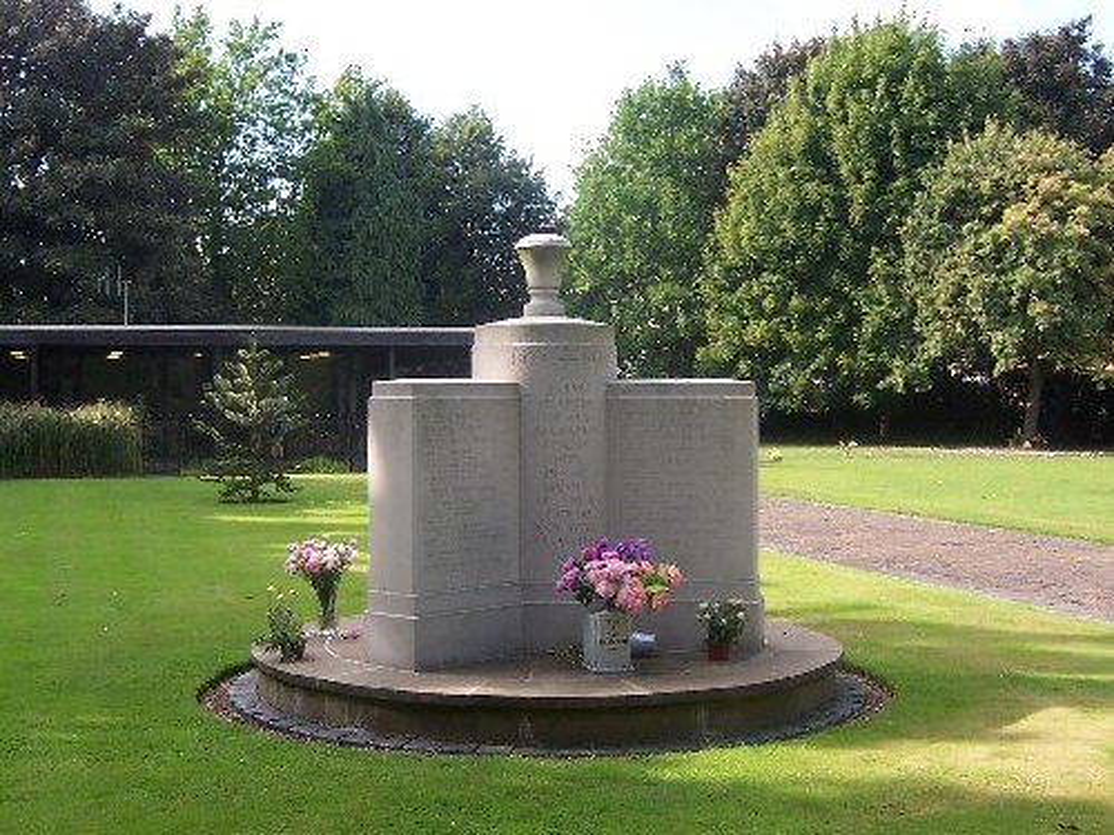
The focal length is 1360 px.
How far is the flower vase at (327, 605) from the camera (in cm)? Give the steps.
Endpoints: (326, 572), (326, 631)
Physical size ≈ 40.1 cm
Size in pixels = 631 − 572 = 59 px
Depth = focal length × physical size ÷ size in pixels = 1360 × 40.1 ÷ 59 = 924.3 cm
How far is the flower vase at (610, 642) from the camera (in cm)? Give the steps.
Endpoints: (606, 610), (606, 674)
Physical size ≈ 36.7 cm
Size in pixels = 674 − 610 = 64 px
Depth = focal length × physical size ÷ size in pixels = 1360 × 36.7 ÷ 64 = 779.9 cm
